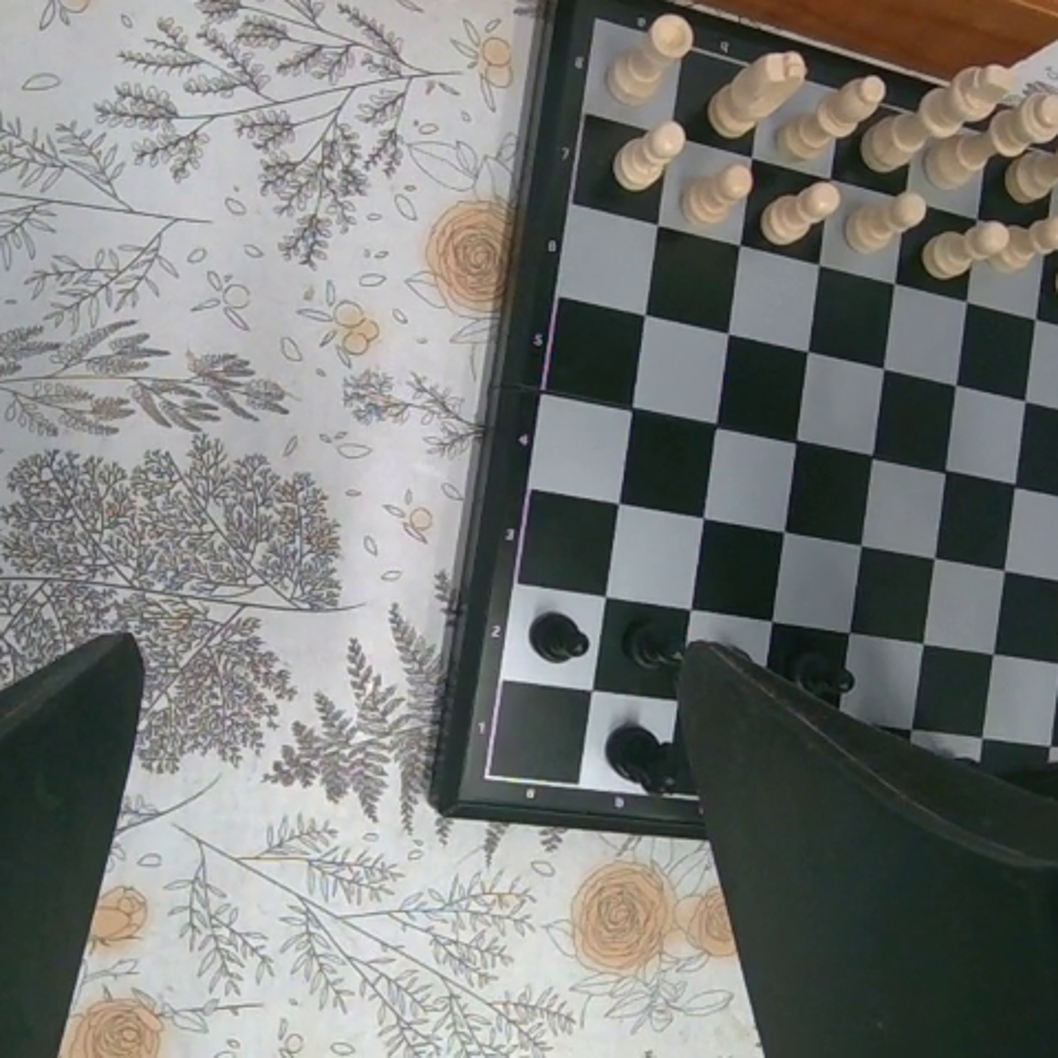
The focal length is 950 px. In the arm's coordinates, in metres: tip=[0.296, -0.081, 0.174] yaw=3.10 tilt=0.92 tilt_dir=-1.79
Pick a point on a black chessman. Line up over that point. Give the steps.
Black chessman: at (556, 638)
Spot straight below the gripper: (305, 608)
Error right in the image ≈ 0.079 m
Error up in the image ≈ -0.010 m
Image right, in the arm's axes = (cos(yaw), sin(yaw)) = (cos(3.10), sin(3.10)) = (-0.999, 0.042)
Image up, in the arm's axes = (-sin(yaw), cos(yaw)) = (-0.042, -0.999)
Move = error right · image right + error up · image up = 0.079 · (-0.999, 0.042) + (-0.010) · (-0.042, -0.999) = (-0.079, 0.013) m
New position = tip + move = (0.296, -0.081) + (-0.079, 0.013) = (0.217, -0.068) m
Distance to move = √((-0.079)² + 0.013²) = 0.080 m
Lined up already (within 0.02 m)? 0.080 ≥ 0.02, so no
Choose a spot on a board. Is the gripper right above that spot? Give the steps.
Board: at (829, 457)
Spot straight below the gripper: (305, 608)
Error right in the image ≈ 0.183 m
Error up in the image ≈ 0.053 m
Image right, in the arm's axes = (cos(yaw), sin(yaw)) = (cos(3.10), sin(3.10)) = (-0.999, 0.042)
Image up, in the arm's axes = (-sin(yaw), cos(yaw)) = (-0.042, -0.999)
Move = error right · image right + error up · image up = 0.183 · (-0.999, 0.042) + 0.053 · (-0.042, -0.999) = (-0.185, -0.045) m
New position = tip + move = (0.296, -0.081) + (-0.185, -0.045) = (0.111, -0.126) m
Distance to move = √((-0.185)² + (-0.045)²) = 0.190 m
Lined up (within 0.02 m)? 0.190 ≥ 0.02, so no
